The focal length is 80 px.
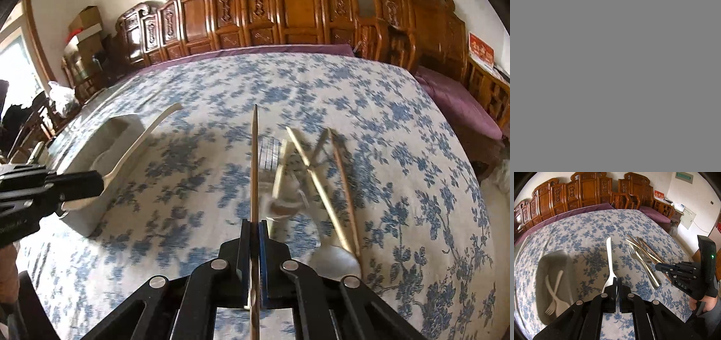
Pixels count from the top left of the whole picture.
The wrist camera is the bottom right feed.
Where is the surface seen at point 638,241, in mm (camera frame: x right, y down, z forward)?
(87, -79, 319)

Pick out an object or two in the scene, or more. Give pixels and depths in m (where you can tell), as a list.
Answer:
- grey tray (553,257): 0.198 m
- silver utensil (609,257)

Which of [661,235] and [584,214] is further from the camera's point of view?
[584,214]

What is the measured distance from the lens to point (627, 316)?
0.532 feet

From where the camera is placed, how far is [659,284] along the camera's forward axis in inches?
8.53

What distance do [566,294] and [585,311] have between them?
0.167m

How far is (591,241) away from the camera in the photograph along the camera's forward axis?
302mm

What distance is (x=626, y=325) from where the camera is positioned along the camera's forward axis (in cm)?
14.7

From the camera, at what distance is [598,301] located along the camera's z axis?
0.068 m

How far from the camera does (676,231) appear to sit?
1322mm

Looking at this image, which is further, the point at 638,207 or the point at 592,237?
the point at 638,207

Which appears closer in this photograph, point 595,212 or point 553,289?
point 553,289

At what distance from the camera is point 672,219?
3.478ft

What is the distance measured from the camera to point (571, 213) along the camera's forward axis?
73.0 centimetres

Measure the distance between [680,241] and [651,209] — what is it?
3.217 ft

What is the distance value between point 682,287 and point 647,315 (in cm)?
10.8

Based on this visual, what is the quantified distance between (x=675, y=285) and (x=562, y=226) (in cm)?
57.7

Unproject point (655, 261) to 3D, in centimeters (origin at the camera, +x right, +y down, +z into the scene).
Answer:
(14.1, 0.4, 27.5)
